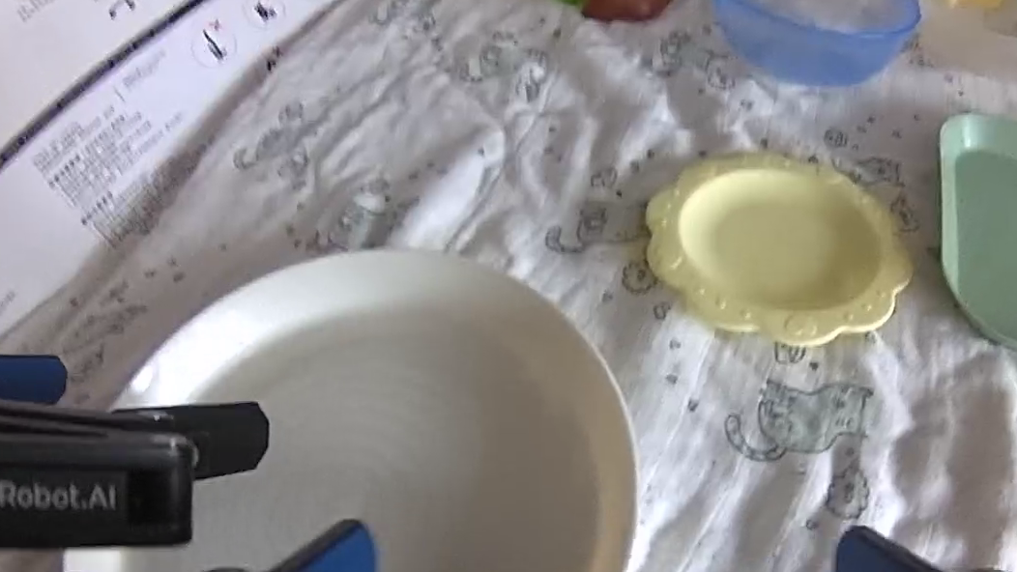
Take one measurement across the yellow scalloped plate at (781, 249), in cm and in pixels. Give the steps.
True size ≈ 10.0 cm
Edge pixels: (647, 218), (910, 279)
Size in the image = sqrt((910 - 647)^2 + (279 - 218)^2) = 270 px
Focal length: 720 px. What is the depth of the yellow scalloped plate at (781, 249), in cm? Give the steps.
Depth = focal length * true size / size in the image = 720 * 10.0 / 270 = 26.7 cm
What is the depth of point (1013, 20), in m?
0.37
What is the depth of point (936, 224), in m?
0.27
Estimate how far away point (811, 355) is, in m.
0.24
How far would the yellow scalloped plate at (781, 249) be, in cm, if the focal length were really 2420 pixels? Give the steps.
Depth = focal length * true size / size in the image = 2420 * 10.0 / 270 = 89.6 cm
